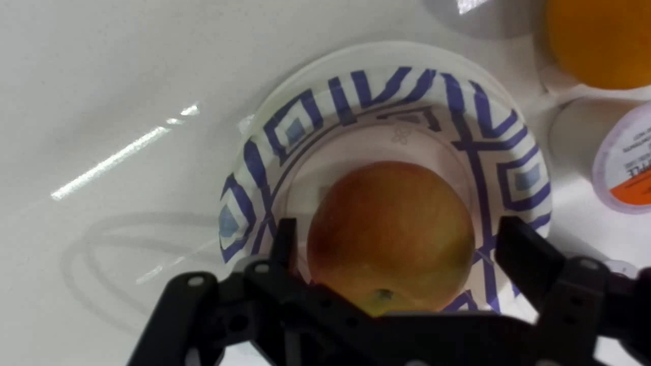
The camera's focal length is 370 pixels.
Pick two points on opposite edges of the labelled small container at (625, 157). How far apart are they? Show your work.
Real span ≈ 4.5 cm
Opposite edges: (600, 99), (600, 199)
Apparent span = 199 - 99 = 100 px
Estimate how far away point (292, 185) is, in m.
0.191
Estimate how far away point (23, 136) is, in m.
0.180
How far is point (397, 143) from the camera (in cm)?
18.5
